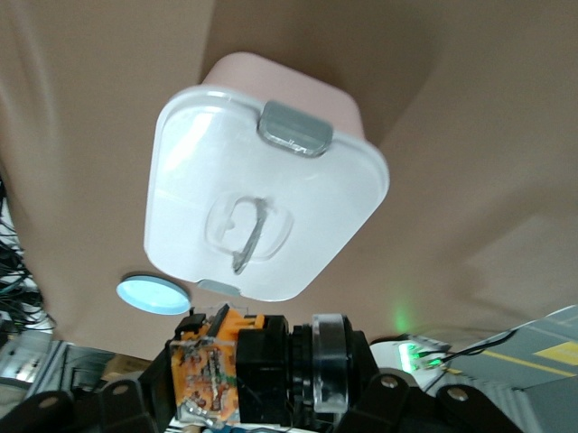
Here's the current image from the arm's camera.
For the point at [155, 16] and the point at [24, 247], which is farther from the camera?
That's the point at [24, 247].

Need depth of the point at [164, 331] from the camera.
Maybe 112.2 cm.

What's the z-distance of the box at [209, 162] from the camera?
It's 34.2 cm away.

Who's farther from the camera here, the point at [197, 62] or the point at [89, 313]?
The point at [89, 313] is farther.

Estimate how far from the lens the point at [337, 240] is.
Roughly 42.5 cm.

Please report the distance between the lens and the point at [510, 51].
Somewhere near 38.4 cm.

Please give distance of the box at [209, 162] from the point at [24, 247].
The distance is about 71.4 cm.

The point at [89, 313] and the point at [164, 331]: distance?
About 23.2 cm, straight-line.

